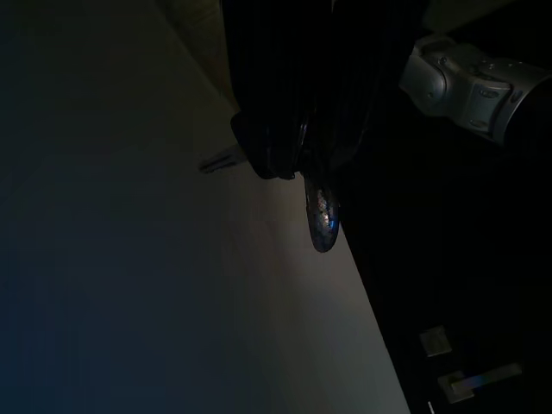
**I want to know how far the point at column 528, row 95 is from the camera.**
Roughly 23.0 cm

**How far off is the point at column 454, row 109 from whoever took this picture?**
Roughly 27.6 cm

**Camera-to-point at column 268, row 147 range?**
Roughly 8.2 cm

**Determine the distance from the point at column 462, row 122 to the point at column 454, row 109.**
Roughly 1.2 cm

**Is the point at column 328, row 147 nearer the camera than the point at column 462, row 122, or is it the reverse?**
The point at column 328, row 147

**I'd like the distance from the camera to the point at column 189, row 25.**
Roughly 85.6 cm

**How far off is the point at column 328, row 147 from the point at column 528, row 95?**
Roughly 22.5 cm

